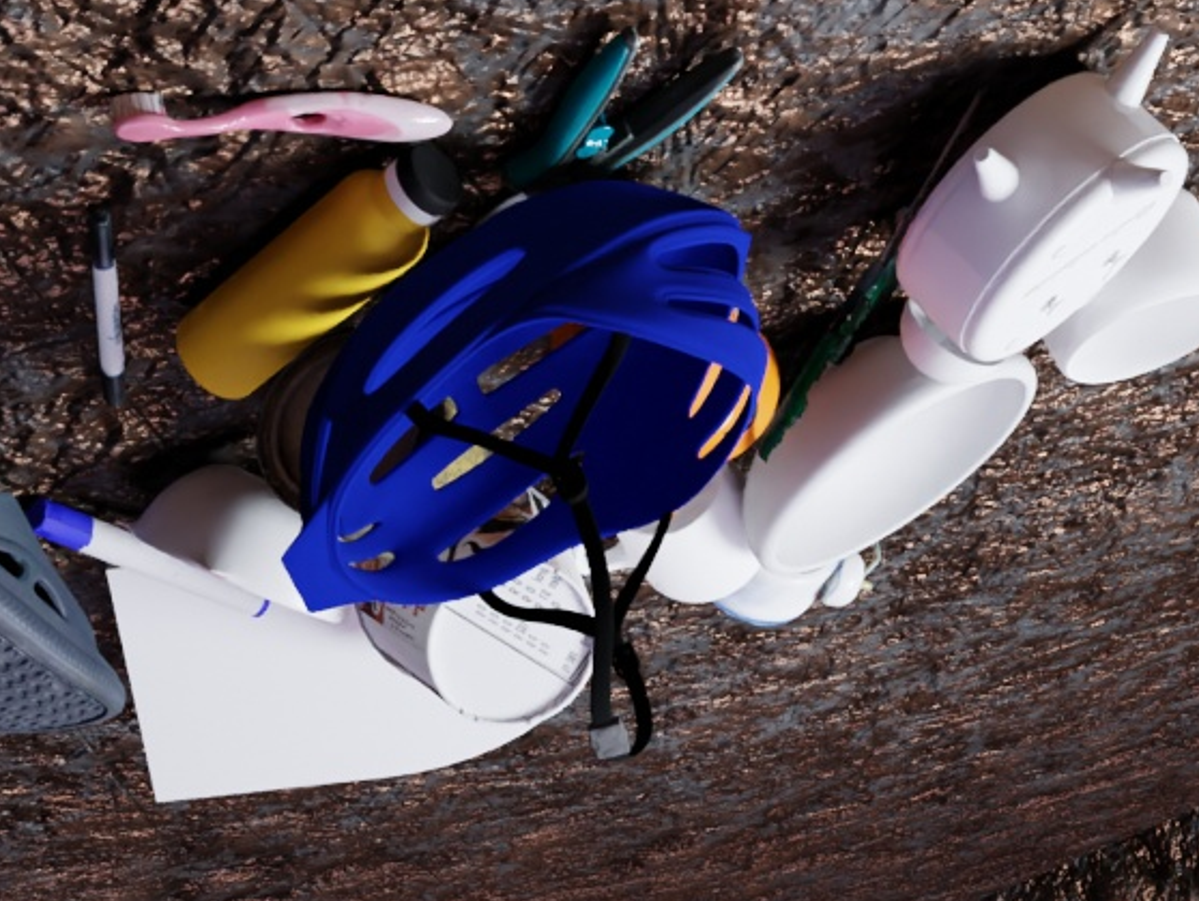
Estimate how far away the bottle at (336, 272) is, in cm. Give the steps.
Edge pixels: (191, 378), (450, 161)
Physical size across the line of sight ≈ 13.8 cm
Size in the image = sqrt((450 - 191)^2 + (378 - 161)^2) = 338 px
Focal length ≈ 1970 px
Depth = focal length * physical size / size in the image = 1970 * 13.8 / 338 = 80.4 cm
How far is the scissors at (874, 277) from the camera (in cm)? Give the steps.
Edge pixels: (983, 97), (756, 454)
Physical size across the line of sight ≈ 19.9 cm
Size in the image = sqrt((983 - 756)^2 + (454 - 97)^2) = 423 px
Depth = focal length * physical size / size in the image = 1970 * 19.9 / 423 = 92.7 cm
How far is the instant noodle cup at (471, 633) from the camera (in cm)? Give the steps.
Edge pixels: (356, 618), (591, 618)
Physical size across the line of sight ≈ 12.0 cm
Size in the image = 591 - 356 = 235 px
Depth = focal length * physical size / size in the image = 1970 * 12.0 / 235 = 100.6 cm
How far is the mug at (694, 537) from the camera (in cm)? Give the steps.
Edge pixels: (611, 573), (740, 488)
Physical size across the line of sight ≈ 8.7 cm
Size in the image = sqrt((740 - 611)^2 + (573 - 488)^2) = 154 px
Depth = focal length * physical size / size in the image = 1970 * 8.7 / 154 = 111.3 cm
